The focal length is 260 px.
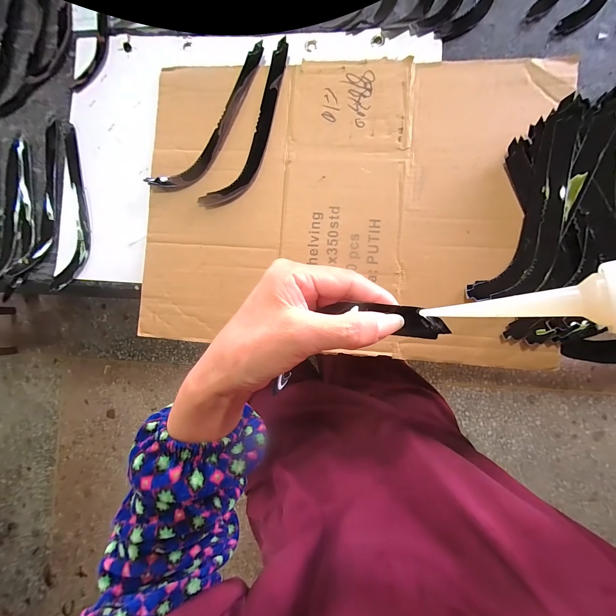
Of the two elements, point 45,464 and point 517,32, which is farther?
point 45,464

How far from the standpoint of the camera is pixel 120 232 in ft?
1.089

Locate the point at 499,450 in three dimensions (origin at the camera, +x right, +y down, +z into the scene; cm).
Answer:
(73.4, 54.5, 100.1)

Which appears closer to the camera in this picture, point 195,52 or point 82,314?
point 195,52

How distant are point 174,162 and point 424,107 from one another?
0.998ft

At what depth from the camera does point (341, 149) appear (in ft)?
1.013

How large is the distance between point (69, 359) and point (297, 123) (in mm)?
1501

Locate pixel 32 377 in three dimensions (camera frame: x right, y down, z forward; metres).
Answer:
(-1.318, 0.334, 1.255)

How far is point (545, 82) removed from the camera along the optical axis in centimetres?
28.8

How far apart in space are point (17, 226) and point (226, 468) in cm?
43.4

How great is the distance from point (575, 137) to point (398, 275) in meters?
0.217

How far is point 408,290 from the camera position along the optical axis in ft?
0.973

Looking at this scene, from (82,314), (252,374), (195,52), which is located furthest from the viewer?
(82,314)

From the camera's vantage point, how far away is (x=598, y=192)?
0.256m

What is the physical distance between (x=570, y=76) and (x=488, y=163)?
0.124 metres

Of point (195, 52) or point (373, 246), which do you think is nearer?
point (373, 246)

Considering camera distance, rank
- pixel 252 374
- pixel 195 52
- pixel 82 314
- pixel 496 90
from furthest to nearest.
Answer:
pixel 82 314 → pixel 195 52 → pixel 496 90 → pixel 252 374

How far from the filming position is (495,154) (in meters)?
0.290

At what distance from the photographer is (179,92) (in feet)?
1.079

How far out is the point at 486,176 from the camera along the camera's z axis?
29.2 cm

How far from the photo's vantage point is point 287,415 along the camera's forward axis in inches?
16.25

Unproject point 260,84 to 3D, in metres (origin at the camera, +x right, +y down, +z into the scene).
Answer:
(-0.058, -0.271, 0.317)

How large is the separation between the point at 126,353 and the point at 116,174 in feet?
3.653
